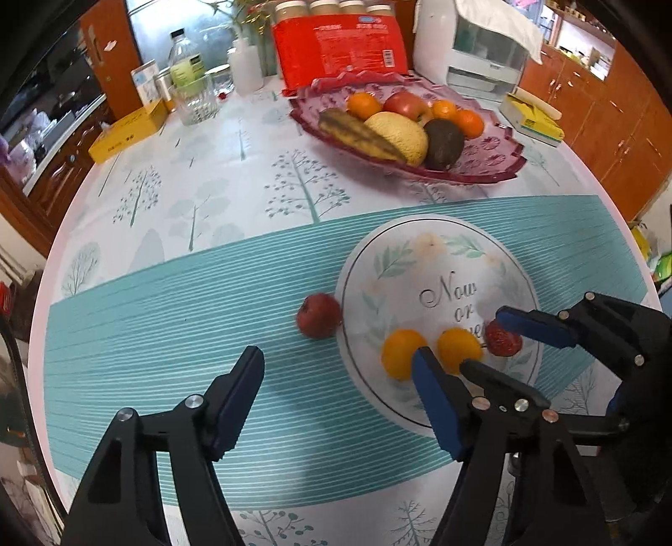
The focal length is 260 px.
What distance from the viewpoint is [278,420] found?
161 millimetres

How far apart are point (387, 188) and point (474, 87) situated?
1.551 feet

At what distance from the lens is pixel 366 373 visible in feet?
0.580

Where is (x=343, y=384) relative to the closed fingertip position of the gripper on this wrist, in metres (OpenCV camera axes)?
(0.007, 0.035, 0.043)

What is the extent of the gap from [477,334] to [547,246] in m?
0.170

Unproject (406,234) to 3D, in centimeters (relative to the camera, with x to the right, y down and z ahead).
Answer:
(6.7, -4.7, 23.1)

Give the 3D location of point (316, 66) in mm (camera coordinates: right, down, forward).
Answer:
(-32, -382, 330)

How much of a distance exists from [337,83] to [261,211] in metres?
0.224

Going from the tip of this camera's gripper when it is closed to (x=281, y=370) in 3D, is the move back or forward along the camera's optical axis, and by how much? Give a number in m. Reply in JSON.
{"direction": "forward", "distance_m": 0.047}

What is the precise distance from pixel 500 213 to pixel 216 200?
1.061 feet

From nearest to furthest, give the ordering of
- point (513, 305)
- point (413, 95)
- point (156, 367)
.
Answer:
1. point (156, 367)
2. point (513, 305)
3. point (413, 95)

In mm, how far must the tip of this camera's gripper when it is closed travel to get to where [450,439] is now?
77

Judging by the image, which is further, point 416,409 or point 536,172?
point 536,172

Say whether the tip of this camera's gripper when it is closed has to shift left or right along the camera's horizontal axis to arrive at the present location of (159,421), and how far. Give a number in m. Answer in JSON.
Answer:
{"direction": "left", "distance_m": 0.054}

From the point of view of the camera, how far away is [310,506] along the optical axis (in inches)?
5.17

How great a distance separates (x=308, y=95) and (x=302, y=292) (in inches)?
9.46

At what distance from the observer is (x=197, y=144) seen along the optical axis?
12.35 inches

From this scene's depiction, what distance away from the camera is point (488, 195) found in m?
0.262

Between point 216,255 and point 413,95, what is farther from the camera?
point 413,95

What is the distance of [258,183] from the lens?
26.3 centimetres

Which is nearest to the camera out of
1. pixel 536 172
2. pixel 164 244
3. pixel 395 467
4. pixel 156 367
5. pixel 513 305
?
pixel 395 467

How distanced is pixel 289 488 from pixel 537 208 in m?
0.410

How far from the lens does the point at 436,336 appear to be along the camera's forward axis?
0.188 m

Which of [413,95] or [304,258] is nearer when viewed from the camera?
[304,258]

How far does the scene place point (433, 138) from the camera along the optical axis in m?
0.235

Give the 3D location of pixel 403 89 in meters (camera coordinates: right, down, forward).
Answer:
(0.105, -0.298, 0.301)

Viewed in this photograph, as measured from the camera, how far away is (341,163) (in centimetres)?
27.7
